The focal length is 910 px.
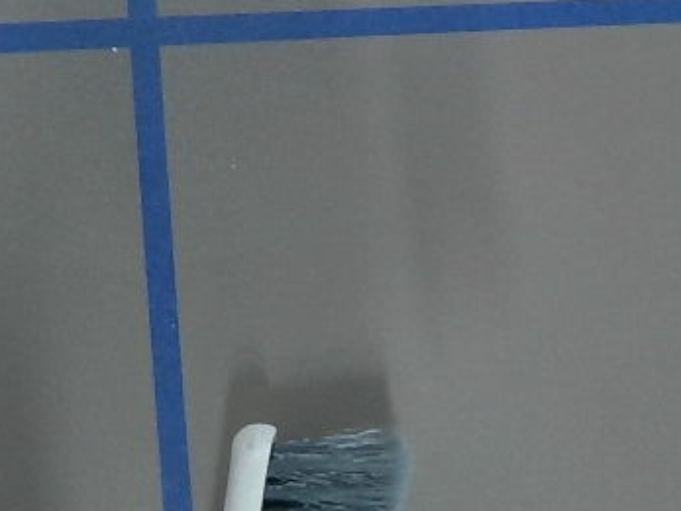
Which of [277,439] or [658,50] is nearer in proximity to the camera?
[277,439]

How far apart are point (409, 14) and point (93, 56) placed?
0.11m

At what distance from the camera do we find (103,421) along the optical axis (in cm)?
30.8

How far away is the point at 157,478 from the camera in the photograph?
0.31 meters

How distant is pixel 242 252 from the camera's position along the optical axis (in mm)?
318

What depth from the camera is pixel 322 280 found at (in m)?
0.32

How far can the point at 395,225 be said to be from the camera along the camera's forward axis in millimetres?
326

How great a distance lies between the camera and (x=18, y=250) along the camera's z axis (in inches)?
12.11

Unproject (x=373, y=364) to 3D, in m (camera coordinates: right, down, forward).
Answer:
(0.012, 0.039, 0.322)

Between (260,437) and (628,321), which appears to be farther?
(628,321)

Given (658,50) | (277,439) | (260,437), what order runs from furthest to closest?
1. (658,50)
2. (277,439)
3. (260,437)

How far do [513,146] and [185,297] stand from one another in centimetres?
13.0

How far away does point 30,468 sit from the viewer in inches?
11.95

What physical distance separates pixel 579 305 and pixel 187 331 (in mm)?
142

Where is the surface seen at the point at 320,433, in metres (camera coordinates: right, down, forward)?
(-0.007, 0.063, 0.318)

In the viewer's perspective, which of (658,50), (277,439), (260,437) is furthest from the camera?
(658,50)

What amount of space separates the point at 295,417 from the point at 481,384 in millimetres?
68

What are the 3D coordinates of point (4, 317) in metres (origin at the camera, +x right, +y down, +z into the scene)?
(-0.114, 0.021, 0.306)

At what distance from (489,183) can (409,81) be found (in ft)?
0.15

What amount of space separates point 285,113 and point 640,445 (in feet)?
0.58

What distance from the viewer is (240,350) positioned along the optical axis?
316mm

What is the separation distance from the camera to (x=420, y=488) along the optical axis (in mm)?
321

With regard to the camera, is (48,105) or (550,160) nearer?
(48,105)
